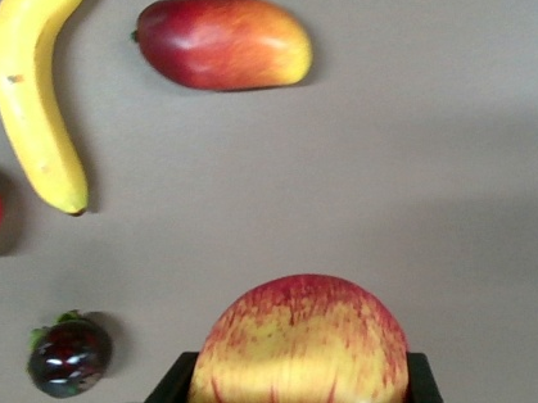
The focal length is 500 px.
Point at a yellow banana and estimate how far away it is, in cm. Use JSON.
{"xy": [26, 71], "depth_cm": 35.4}
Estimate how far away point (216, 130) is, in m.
0.396
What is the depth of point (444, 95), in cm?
39.2
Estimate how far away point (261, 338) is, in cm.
12.8
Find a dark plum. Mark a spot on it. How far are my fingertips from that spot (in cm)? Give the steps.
Where the fingertips would meet: pixel (301, 391), depth ≈ 16.4 cm
Dark plum: pixel (69, 353), depth ≈ 38.3 cm
Forward = object depth − fingertip depth = 38.3 − 16.4 = 21.9 cm
Right of the fingertips ≈ -19.4 cm
Down from the fingertips ≈ 5.5 cm
Distance = √(forward² + right² + down²) = √(21.9² + (-19.4)² + 5.5²) = 29.8 cm
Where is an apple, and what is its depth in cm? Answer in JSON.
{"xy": [295, 385], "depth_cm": 11.7}
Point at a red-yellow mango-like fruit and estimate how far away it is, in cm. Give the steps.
Pixel: (224, 41)
Edge pixels: (138, 42), (310, 42)
Size in pixels = 310 − 138 = 172 px
Actual size ≈ 11.9 cm
Distance from the camera = focal length × actual size ÷ size in pixels = 500 × 11.9 ÷ 172 = 34.6 cm
